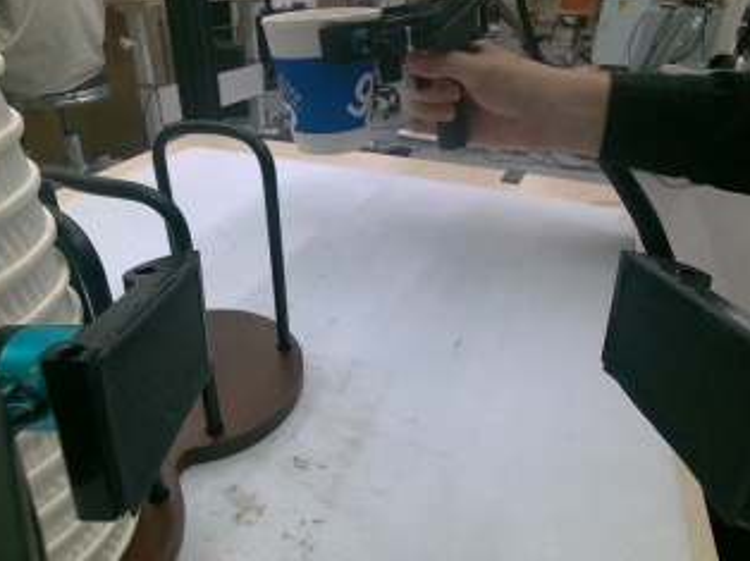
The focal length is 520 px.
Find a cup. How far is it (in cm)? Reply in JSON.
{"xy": [328, 89], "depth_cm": 34.9}
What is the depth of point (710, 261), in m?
1.86
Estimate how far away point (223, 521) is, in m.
0.21
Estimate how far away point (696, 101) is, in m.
0.35
